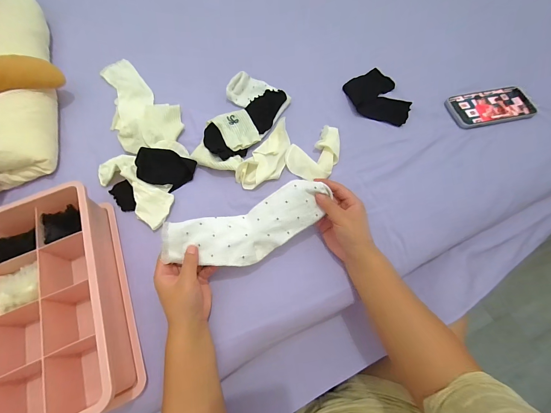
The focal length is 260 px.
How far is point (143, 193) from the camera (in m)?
0.42
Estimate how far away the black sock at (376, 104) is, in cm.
52.3
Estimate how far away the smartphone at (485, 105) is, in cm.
51.3
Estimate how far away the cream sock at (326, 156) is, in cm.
46.4
